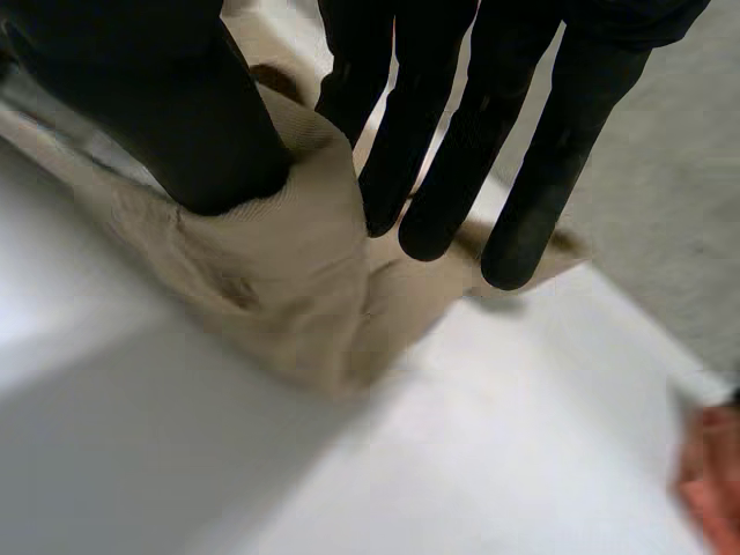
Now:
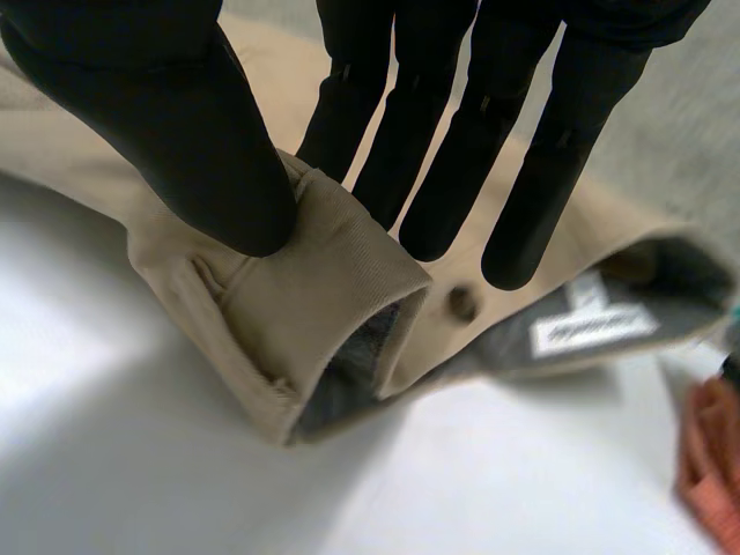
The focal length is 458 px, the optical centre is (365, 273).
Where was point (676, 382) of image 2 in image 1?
[684, 402]
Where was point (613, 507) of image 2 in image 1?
[616, 485]
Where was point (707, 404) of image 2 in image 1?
[706, 423]
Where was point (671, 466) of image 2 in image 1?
[670, 466]
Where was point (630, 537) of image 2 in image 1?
[628, 510]
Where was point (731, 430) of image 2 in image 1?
[729, 443]
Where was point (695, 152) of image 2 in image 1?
[730, 195]
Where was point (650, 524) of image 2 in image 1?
[646, 505]
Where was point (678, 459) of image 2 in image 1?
[677, 462]
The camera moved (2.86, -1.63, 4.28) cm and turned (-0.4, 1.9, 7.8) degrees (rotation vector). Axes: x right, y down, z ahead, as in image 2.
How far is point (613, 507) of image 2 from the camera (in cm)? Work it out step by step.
Match in image 1: (616, 485)
Lens distortion: small
Without the rotation = (616, 485) rotated by (0.4, -1.9, -7.8) degrees = (621, 443)
Parallax in y = 443 - 507 = -64 px
Pixels from centre = 443 - 273 = 170 px
Depth = (focal length * move down - pixels from centre * move ahead) / parallax = (458 * (-1.63) - 170 * 4.28) / (-64) = (-746.54 - 727.6) / (-64) = -1474.14 / (-64) = 23.0 cm
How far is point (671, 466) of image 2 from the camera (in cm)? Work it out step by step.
Match in image 1: (670, 466)
Lens distortion: small
Without the rotation = (670, 466) rotated by (0.4, -1.9, -7.8) degrees = (670, 417)
Parallax in y = 417 - 466 = -49 px
Pixels from centre = 417 - 273 = 144 px
Depth = (focal length * move down - pixels from centre * move ahead) / parallax = (458 * (-1.63) - 144 * 4.28) / (-49) = (-746.54 - 616.32) / (-49) = -1362.86 / (-49) = 27.8 cm
